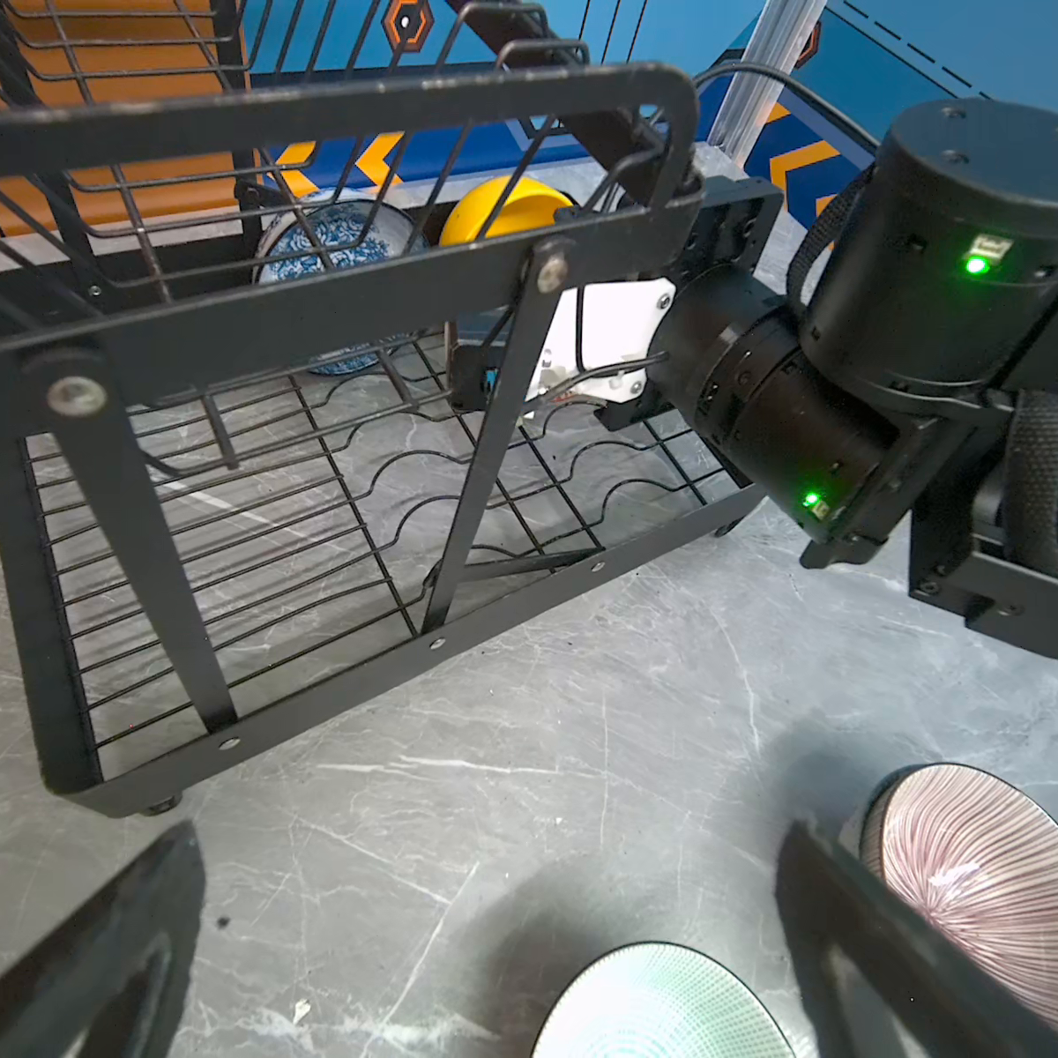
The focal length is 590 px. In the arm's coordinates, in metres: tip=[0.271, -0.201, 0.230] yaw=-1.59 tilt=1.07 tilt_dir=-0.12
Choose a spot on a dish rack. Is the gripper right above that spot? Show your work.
Dish rack: pixel (271, 531)
Spot straight below the gripper: (395, 921)
Error right in the image ≈ -0.091 m
Error up in the image ≈ 0.185 m
Image right, in the arm's axes = (cos(yaw), sin(yaw)) = (cos(-1.59), sin(-1.59)) = (-0.019, -1.000)
Image up, in the arm's axes = (-sin(yaw), cos(yaw)) = (1.000, -0.019)
Move = error right × image right + error up × image up = -0.091 × (-0.019, -1.000) + 0.185 × (1.000, -0.019) = (0.187, 0.087) m
New position = tip + move = (0.271, -0.201) + (0.187, 0.087) = (0.458, -0.114) m
Length of the move = √(0.187² + 0.087²) = 0.206 m
Lined up (within 0.02 m)? 0.206 ≥ 0.02, so no
